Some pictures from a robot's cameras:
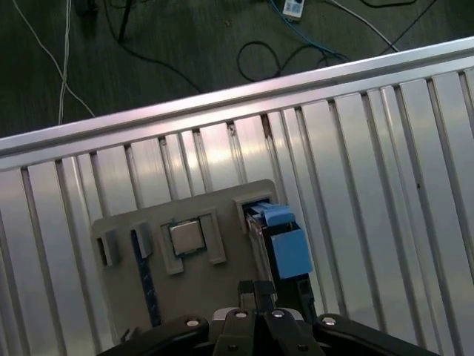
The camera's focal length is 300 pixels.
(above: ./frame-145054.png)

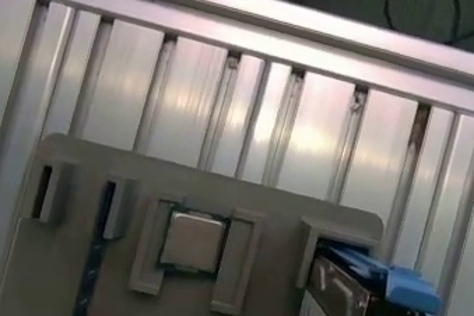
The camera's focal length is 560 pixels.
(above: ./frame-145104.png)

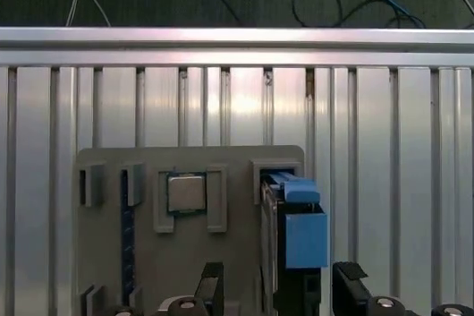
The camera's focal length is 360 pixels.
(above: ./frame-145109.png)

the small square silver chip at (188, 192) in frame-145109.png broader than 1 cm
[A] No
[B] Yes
[B] Yes
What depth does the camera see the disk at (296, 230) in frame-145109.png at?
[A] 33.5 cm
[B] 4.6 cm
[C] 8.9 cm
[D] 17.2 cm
[D] 17.2 cm
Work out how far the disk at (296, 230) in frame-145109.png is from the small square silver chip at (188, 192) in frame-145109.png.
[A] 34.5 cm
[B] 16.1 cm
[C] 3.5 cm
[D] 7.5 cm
[B] 16.1 cm
